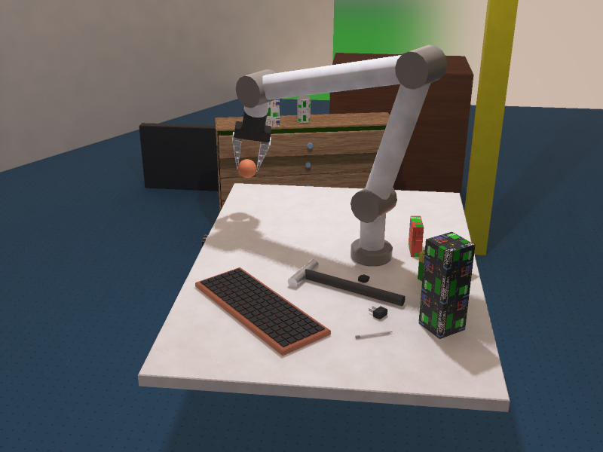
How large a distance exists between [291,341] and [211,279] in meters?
0.330

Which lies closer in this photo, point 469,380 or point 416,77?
point 469,380

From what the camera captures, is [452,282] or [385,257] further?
[385,257]

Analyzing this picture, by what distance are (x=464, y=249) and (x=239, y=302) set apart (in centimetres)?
52.4

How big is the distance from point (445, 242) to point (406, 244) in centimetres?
46.1

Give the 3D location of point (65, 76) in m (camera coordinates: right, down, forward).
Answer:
(-1.573, -0.996, 4.798)

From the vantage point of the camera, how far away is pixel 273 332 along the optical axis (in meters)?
1.544

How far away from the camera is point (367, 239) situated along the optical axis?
1841 millimetres

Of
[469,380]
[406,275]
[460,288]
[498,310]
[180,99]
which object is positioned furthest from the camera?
[180,99]

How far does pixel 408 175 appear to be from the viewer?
4.009 metres

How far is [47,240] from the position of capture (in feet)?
12.234

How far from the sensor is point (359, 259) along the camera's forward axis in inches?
72.75

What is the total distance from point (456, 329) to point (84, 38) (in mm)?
4014

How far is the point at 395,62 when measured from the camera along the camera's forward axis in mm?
1619

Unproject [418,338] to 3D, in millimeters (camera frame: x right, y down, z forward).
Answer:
(253, 243, 1555)

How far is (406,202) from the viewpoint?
222.3 cm

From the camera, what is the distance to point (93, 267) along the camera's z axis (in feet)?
11.376

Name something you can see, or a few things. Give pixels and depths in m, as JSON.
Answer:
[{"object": "ball", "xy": [246, 168], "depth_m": 2.035}, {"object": "keyboard", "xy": [263, 310], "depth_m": 1.623}]
